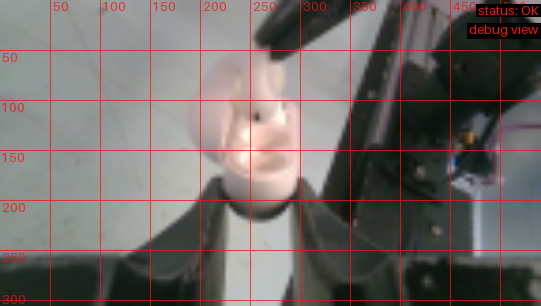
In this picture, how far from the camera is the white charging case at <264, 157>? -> The white charging case at <264, 157> sits about 12.6 cm away.
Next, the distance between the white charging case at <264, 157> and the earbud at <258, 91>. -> About 2.2 cm.
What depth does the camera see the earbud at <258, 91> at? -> Maybe 11.8 cm.
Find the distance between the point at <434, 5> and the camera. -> Roughly 64.1 cm.
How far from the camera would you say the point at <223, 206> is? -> Roughly 11.9 cm from the viewpoint.
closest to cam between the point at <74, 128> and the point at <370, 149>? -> The point at <74, 128>, it seems.
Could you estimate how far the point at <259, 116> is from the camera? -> I'd say 12.7 cm.
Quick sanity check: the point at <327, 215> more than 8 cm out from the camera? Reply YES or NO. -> YES
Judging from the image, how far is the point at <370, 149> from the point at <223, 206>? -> Close to 28.5 cm.
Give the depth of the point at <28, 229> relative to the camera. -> The point at <28, 229> sits about 22.9 cm away.
